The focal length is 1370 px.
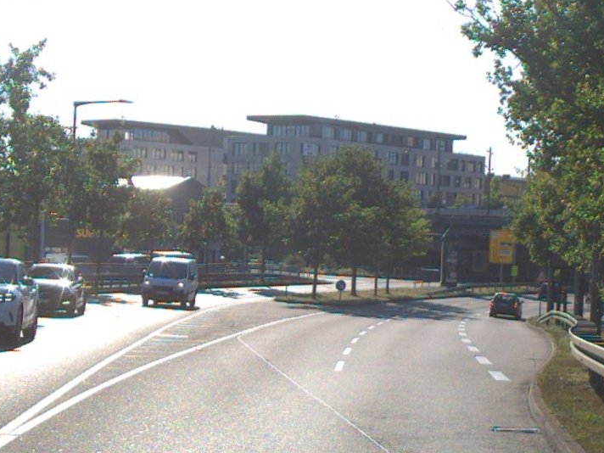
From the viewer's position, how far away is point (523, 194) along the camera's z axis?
6795cm

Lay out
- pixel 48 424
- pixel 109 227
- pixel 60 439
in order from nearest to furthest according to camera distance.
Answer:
1. pixel 60 439
2. pixel 48 424
3. pixel 109 227

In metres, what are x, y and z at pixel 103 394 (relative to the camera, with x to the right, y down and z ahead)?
(-2.49, 2.01, 17.12)

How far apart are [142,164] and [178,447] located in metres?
60.4

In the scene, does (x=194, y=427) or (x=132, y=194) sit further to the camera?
(x=132, y=194)

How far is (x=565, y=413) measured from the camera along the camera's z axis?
51.1 feet

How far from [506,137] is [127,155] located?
4111 cm

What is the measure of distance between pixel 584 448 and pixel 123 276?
6277 centimetres

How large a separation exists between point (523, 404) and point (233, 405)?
14.7 ft

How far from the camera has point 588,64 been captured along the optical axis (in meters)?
20.4

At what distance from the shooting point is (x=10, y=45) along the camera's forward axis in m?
46.7

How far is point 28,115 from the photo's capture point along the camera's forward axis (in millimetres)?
46504

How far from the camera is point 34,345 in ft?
87.1

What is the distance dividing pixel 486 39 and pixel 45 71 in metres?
27.2

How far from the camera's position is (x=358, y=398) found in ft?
60.7

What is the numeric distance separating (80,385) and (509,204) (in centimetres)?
6315

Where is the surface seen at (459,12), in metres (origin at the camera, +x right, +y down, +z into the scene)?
(2.60, -3.37, 22.70)

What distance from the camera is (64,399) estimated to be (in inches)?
634

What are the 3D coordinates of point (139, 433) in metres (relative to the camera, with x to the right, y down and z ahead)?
(-1.57, 1.89, 13.12)

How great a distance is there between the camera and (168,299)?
56108 mm

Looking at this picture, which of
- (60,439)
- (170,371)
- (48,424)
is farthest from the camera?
(170,371)

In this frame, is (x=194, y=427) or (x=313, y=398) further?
(x=313, y=398)

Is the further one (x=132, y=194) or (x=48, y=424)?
(x=132, y=194)
